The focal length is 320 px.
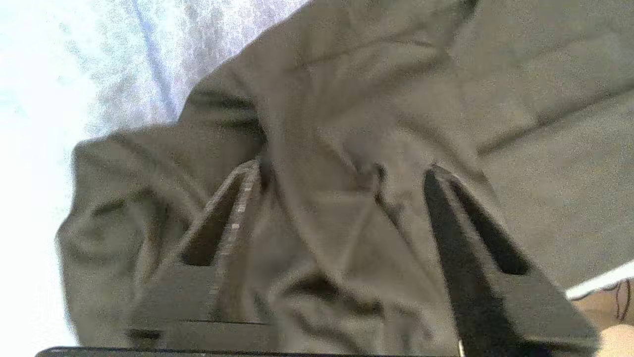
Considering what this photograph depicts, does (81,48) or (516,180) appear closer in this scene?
(81,48)

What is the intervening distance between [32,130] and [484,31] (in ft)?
0.812

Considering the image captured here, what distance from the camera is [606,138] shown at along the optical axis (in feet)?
0.738

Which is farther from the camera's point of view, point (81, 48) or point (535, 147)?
point (535, 147)

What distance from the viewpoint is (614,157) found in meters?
0.232

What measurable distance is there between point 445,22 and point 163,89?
163 millimetres

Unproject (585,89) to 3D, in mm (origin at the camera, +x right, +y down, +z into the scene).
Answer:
(182, -63, 215)

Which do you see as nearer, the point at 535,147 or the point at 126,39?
the point at 126,39

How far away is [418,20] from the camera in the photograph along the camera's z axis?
0.182 m

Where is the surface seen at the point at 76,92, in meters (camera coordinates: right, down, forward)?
(-0.113, -0.042, 0.150)

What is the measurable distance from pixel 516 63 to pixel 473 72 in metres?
0.032

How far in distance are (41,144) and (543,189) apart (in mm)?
297

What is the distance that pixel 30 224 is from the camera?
0.518 ft

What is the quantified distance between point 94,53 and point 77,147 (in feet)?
0.149

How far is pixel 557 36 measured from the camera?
205mm

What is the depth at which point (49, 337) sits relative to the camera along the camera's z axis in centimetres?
17.6

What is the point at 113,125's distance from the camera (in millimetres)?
158

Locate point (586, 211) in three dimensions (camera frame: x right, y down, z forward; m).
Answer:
(0.202, 0.022, 0.238)

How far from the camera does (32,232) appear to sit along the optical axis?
159 millimetres

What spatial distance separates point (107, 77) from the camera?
6.02 inches

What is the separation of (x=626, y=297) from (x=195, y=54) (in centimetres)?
129.6
